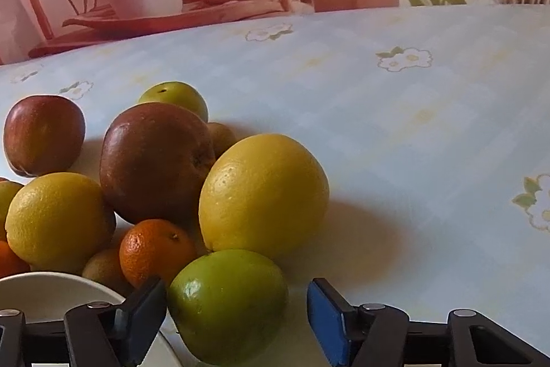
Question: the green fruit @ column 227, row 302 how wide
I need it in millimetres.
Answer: 39 millimetres

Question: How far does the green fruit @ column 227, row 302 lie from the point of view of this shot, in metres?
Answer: 0.129 metres

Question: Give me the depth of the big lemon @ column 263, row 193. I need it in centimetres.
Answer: 17.1 centimetres

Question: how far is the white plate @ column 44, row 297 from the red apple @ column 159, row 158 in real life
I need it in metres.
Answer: 0.092 metres

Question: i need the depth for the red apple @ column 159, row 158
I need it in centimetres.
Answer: 19.8 centimetres

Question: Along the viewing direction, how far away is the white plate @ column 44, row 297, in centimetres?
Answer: 19.1 centimetres

